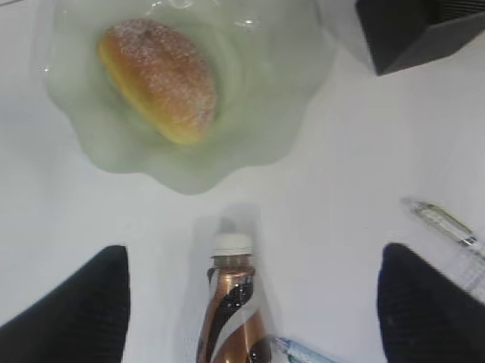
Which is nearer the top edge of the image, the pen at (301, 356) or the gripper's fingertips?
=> the gripper's fingertips
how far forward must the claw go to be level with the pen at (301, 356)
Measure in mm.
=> 194 millimetres
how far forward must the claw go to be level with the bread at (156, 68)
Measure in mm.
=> 247 millimetres
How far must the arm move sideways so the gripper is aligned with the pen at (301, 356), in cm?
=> 4.1 centimetres to the right
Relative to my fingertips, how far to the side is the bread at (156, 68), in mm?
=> 70 millimetres to the left
